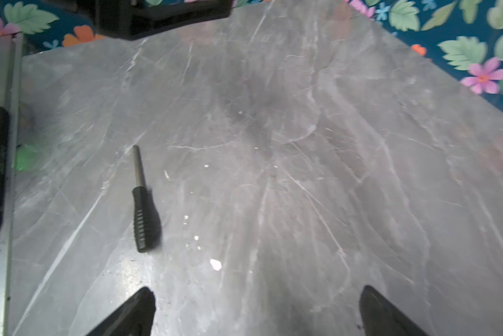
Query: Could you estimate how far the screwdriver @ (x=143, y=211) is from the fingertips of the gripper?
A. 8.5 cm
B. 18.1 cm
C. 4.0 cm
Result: B.
